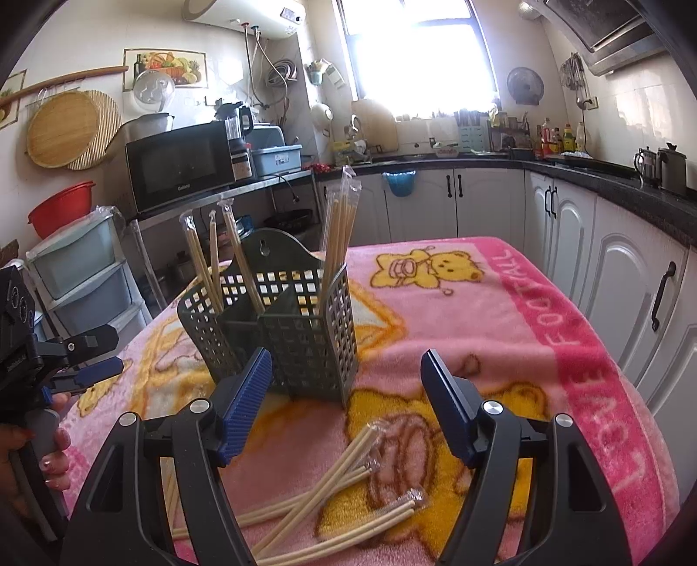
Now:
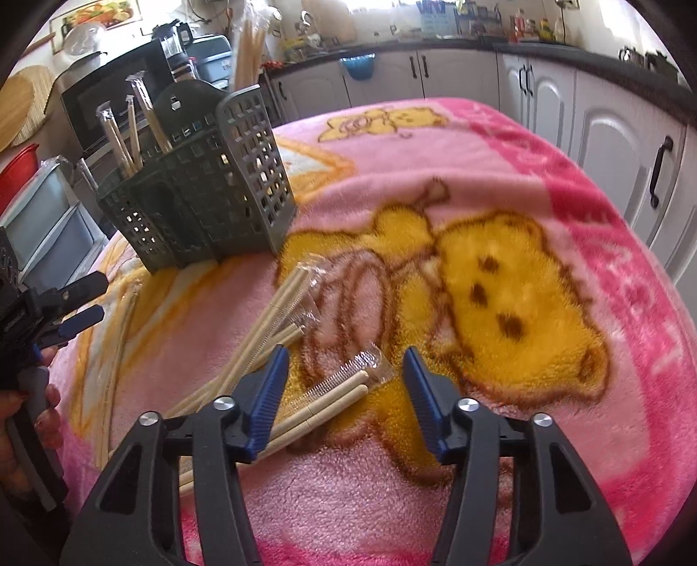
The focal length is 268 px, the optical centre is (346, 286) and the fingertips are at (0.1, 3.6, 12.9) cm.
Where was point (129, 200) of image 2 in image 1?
[214, 328]
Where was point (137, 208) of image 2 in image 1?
[220, 336]
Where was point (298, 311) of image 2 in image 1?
[366, 457]
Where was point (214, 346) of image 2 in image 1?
[294, 472]
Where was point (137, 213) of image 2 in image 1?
[219, 340]
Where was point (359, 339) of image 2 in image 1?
[409, 480]
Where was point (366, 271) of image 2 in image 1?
[415, 432]
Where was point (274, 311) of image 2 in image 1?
[349, 458]
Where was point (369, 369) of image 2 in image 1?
[415, 500]
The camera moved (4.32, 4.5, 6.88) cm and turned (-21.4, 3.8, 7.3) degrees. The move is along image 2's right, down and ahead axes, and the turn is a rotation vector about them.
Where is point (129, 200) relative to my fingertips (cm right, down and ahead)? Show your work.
Match in image 1: (214, 328)
Lens distortion: too large to triangulate
Depth ≈ 16.5 cm
Right of the camera ≈ -18.7 cm
Down from the camera ≈ -7.5 cm
From the fingertips = (right, down, depth) - fingertips = (-18.7, -7.5, 16.5) - (0.1, 3.6, 12.9) = (-18.8, -11.1, 3.6) cm
If I closed now, would that point be between the fingertips? no
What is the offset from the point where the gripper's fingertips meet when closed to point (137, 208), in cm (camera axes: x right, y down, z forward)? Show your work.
Match in image 1: (220, 336)
Lens distortion: too large to triangulate
Depth ≈ 17.2 cm
Right of the camera ≈ -18.1 cm
Down from the camera ≈ -6.8 cm
From the fingertips = (right, down, depth) - fingertips = (-18.1, -6.8, 17.2) - (0.1, 3.6, 12.9) = (-18.2, -10.4, 4.3) cm
If I closed now, would that point be between the fingertips? no
